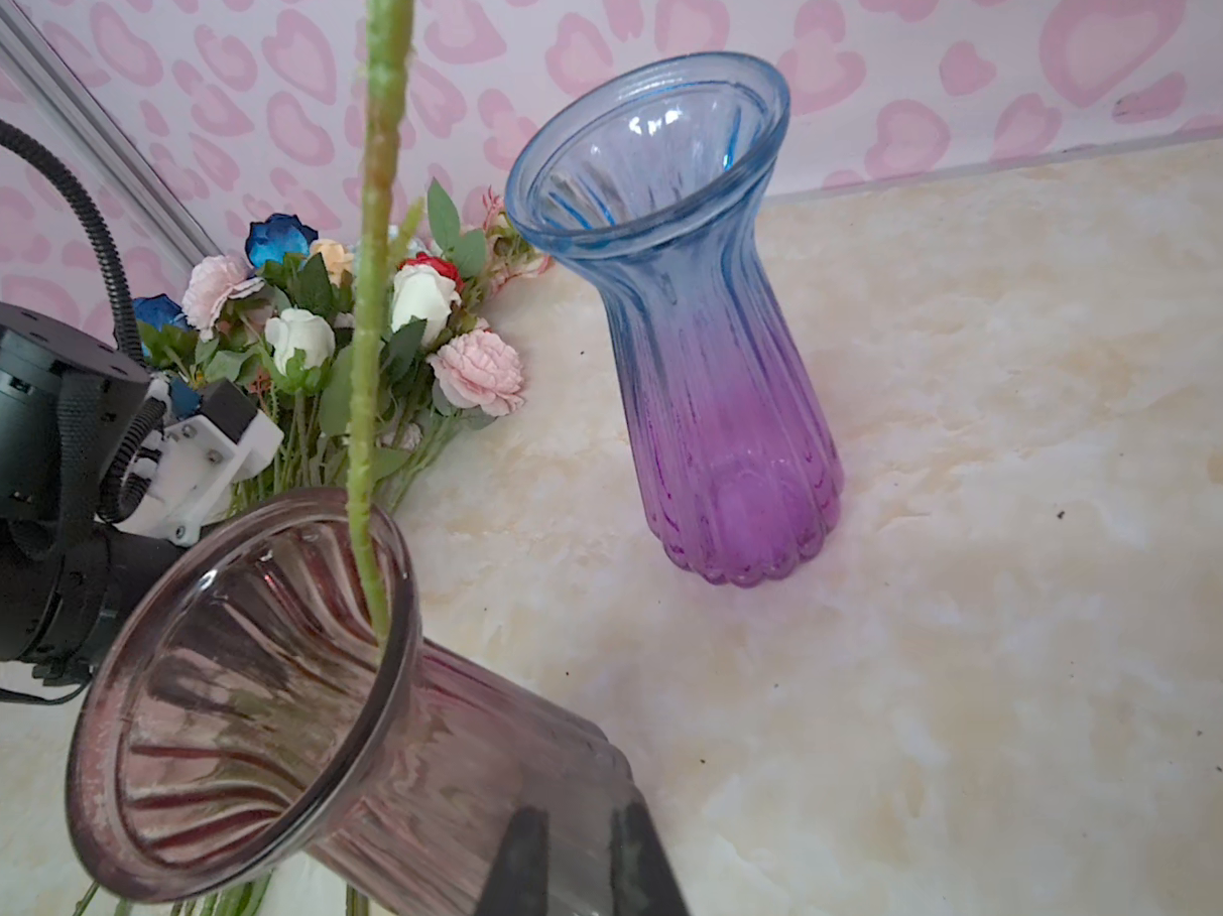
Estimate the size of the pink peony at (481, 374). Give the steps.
Actual span ≈ 6.1 cm
Edges: (463, 334), (499, 415)
Span in the image = √((499 - 463)² + (415 - 334)²) = 89 px
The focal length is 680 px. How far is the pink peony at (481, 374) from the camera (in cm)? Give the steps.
Distance = focal length × actual span / span in the image = 680 × 6.1 / 89 = 46.6 cm
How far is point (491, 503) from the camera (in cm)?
46.4
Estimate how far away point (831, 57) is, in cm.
48.7
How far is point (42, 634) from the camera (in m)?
0.27
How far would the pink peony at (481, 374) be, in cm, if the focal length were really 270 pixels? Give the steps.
Distance = focal length × actual span / span in the image = 270 × 6.1 / 89 = 18.5 cm
